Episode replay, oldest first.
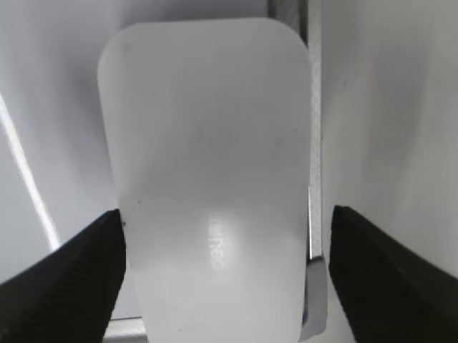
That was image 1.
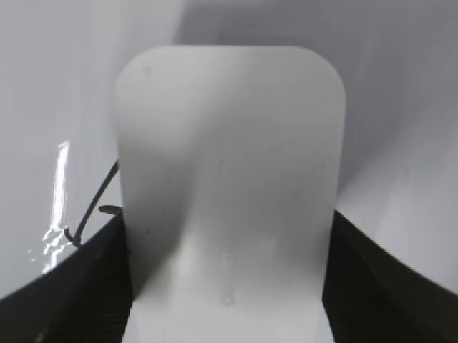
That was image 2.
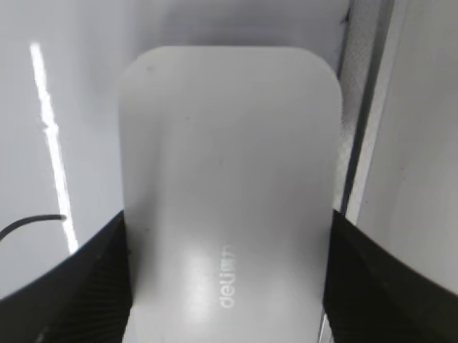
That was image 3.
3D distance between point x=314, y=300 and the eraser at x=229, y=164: 5.0 cm.
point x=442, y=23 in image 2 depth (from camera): 12.5 cm.
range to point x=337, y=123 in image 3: 9.3 cm.
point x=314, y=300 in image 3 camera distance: 10.7 cm.
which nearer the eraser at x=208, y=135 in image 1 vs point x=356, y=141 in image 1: The eraser at x=208, y=135 in image 1.
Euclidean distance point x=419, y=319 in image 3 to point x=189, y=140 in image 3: 6.3 cm.
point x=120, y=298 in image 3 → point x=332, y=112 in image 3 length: 7.7 cm.
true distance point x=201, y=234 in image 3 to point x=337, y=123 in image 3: 4.8 cm.
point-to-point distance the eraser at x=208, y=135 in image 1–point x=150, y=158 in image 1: 1.9 cm.
